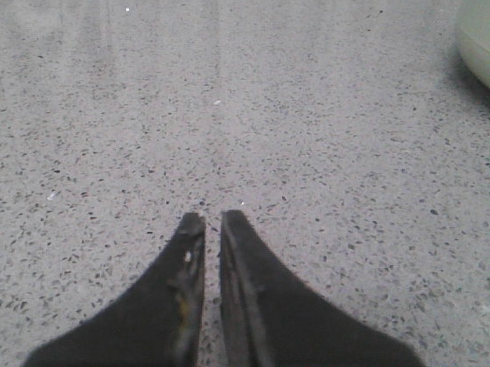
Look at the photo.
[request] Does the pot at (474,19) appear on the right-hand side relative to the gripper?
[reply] yep
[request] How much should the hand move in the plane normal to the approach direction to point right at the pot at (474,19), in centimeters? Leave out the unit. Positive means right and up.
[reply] 16.2, 4.9
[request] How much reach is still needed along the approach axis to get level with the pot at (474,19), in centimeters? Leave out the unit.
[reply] 17.3
